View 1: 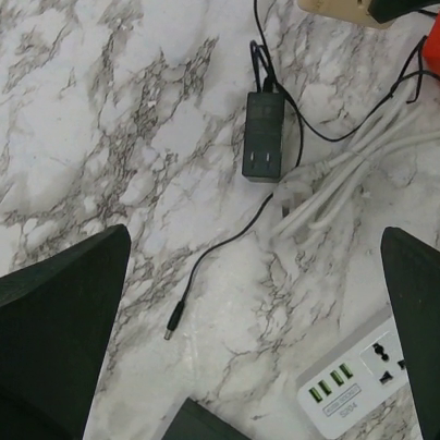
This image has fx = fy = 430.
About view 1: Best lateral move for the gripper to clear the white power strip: left.
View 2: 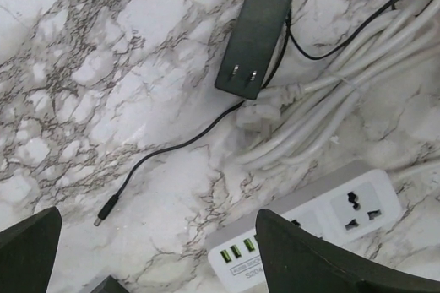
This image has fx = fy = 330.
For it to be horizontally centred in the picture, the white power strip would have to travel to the left.
